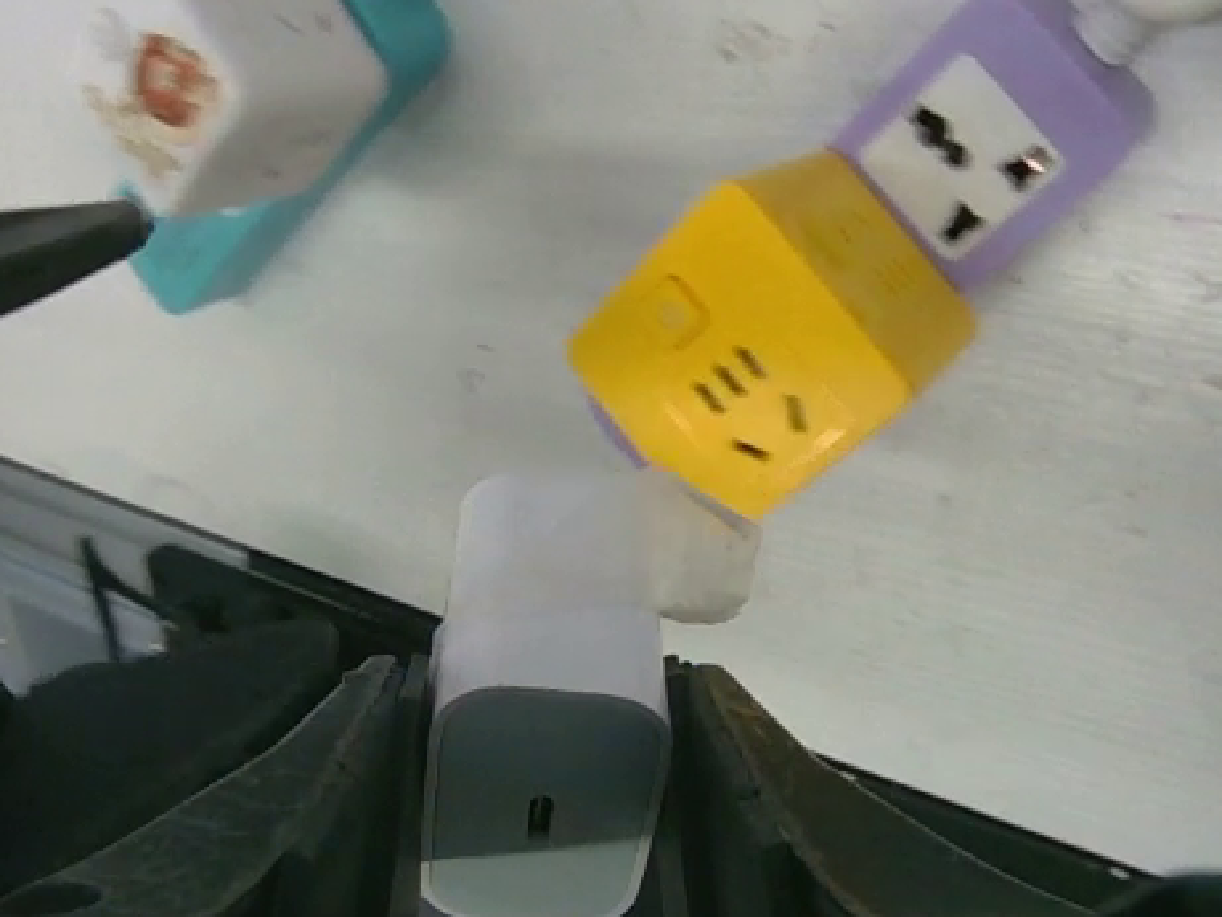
Please check if the yellow cube socket's width goes beyond 0.15 metres. Write 1 for yes and 0 for no.
=> 0
In three-dimensional space, how far apart are the purple power strip seen at (1005, 123) and the white charger block seen at (231, 86)? I need it in metres.
=> ~0.184 metres
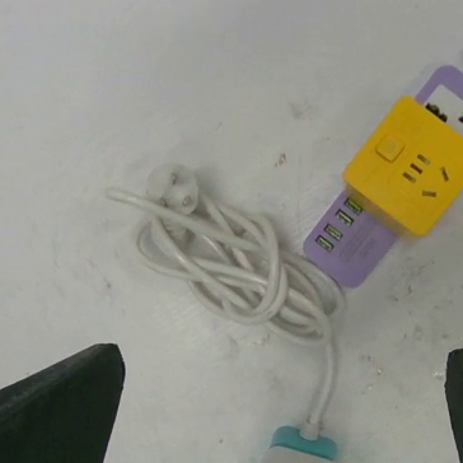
In three-dimensional space, how far apart are the yellow cube socket seen at (410, 171) and the purple power strip seen at (350, 241)? I need it in metres.
=> ~0.078 metres
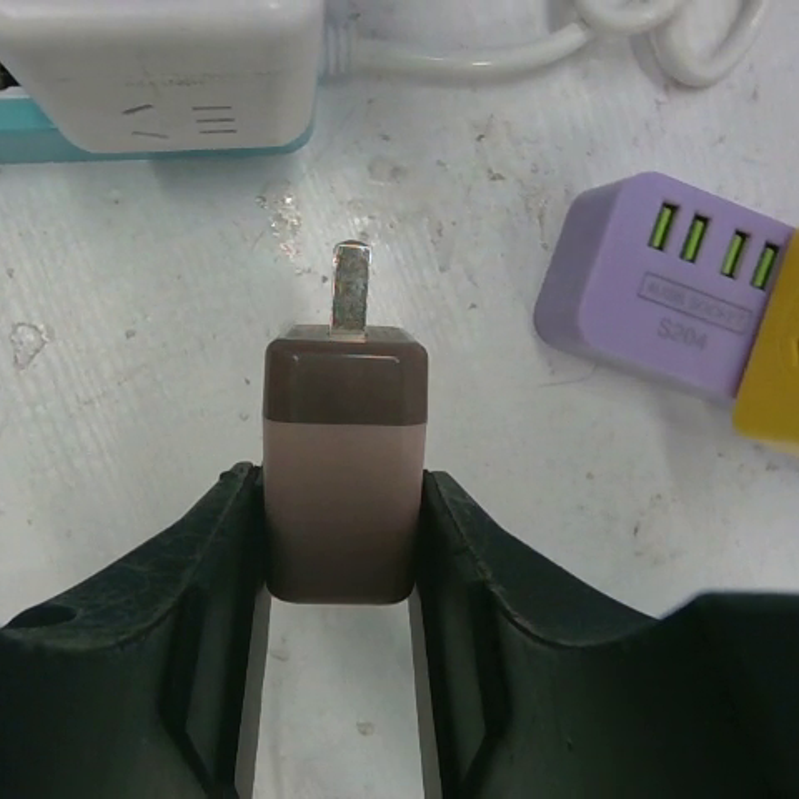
In three-dimensional space, how far apart are the plug seen at (347, 370) and the purple power strip seen at (651, 307)? I need it in metres.
=> ~0.111 metres
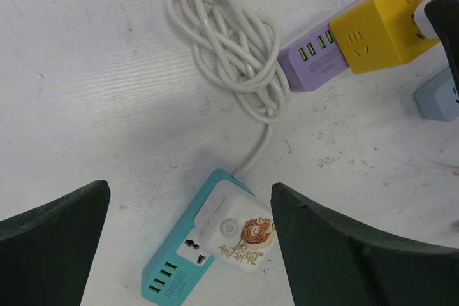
In three-dimensional space, how far apart are the white charger block seen at (234, 225) and the light blue power strip seen at (173, 274)? I need it in metres.
=> ~0.112 metres
